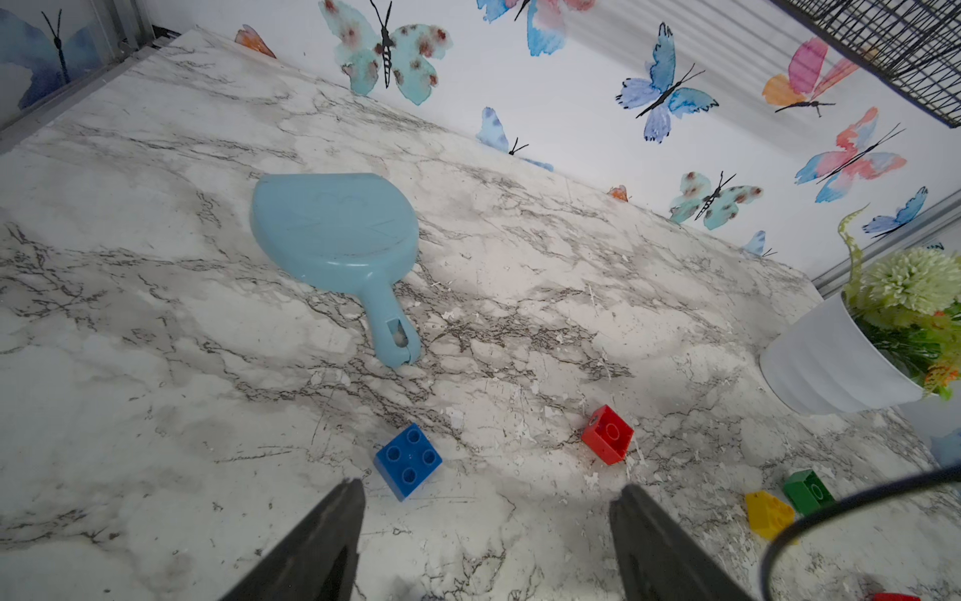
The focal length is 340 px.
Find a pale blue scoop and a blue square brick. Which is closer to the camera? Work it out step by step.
Pale blue scoop: at (338, 233), depth ≈ 28.3 cm
Blue square brick: at (408, 461), depth ≈ 21.6 cm
Comparison: 21.6 < 28.3
Answer: blue square brick
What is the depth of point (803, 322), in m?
0.41
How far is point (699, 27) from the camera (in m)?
0.40
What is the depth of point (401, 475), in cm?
20.9
